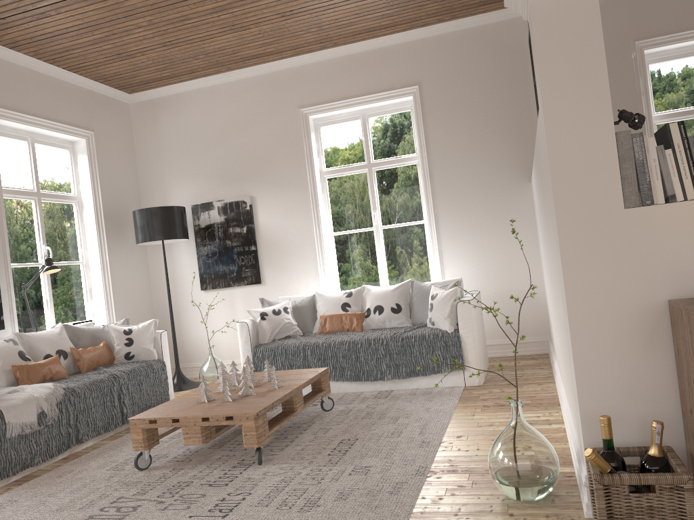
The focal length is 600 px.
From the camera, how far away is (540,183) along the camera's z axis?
3211 millimetres

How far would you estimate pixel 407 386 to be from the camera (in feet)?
15.0

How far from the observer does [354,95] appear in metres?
5.82

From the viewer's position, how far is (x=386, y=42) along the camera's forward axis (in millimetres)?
5690

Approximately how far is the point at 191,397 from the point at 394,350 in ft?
5.21

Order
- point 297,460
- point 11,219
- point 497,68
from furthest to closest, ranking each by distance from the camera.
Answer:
point 497,68
point 11,219
point 297,460

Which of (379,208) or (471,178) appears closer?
(471,178)

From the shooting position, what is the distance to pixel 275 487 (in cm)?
282

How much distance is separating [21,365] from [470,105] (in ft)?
13.8

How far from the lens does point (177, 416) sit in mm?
3206

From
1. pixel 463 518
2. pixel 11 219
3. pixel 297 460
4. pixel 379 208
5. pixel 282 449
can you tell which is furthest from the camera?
pixel 379 208

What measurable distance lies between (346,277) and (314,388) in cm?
214

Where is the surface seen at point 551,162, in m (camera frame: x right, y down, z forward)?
(0.74, -0.35, 2.17)

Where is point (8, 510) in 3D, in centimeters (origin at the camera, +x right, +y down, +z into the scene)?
(-165, 122, 293)

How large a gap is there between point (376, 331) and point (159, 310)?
2811mm

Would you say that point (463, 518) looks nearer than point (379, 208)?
Yes

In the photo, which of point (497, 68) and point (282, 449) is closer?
point (282, 449)

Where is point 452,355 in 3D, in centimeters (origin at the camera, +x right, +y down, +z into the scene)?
(78, 71, 444)

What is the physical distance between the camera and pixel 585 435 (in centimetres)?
216

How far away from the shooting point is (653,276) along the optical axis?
2087mm

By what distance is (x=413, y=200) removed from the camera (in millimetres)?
5896

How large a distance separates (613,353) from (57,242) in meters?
5.03

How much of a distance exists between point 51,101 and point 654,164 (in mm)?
5127
